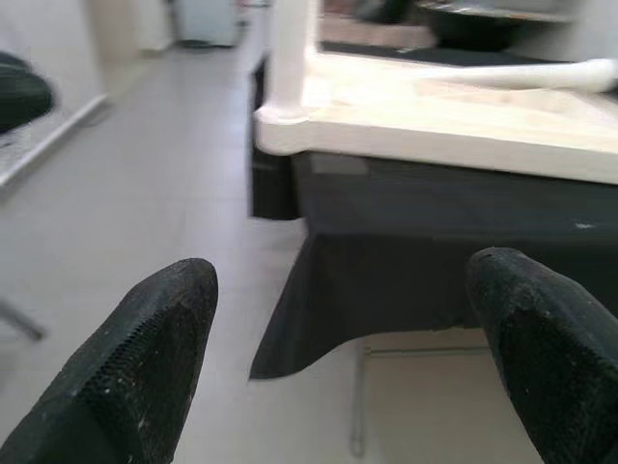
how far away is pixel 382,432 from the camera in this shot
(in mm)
874 millimeters

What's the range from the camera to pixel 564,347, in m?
0.065 meters

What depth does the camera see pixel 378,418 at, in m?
0.903 meters

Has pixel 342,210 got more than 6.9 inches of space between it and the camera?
yes

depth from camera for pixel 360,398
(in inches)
37.2 inches

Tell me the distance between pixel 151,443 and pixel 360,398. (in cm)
96.9 centimeters

